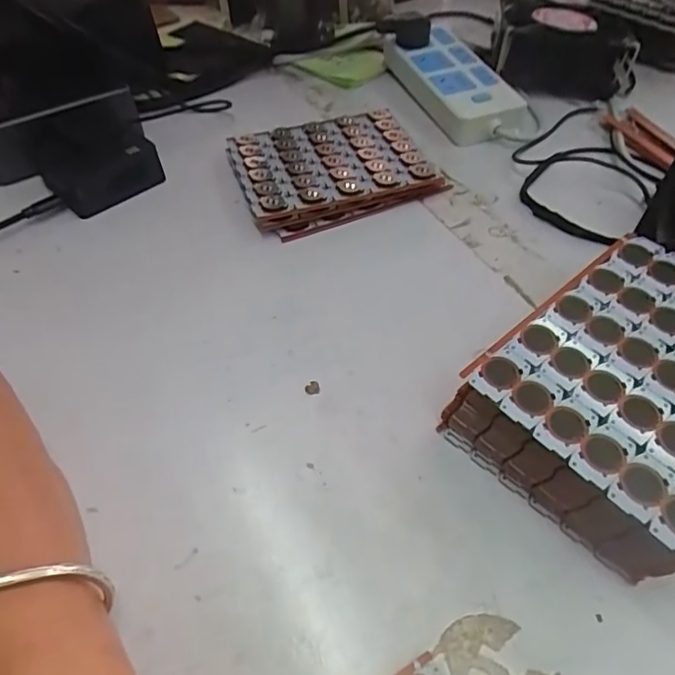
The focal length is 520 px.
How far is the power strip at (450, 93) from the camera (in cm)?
50.0
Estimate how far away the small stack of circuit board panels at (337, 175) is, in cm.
43.0
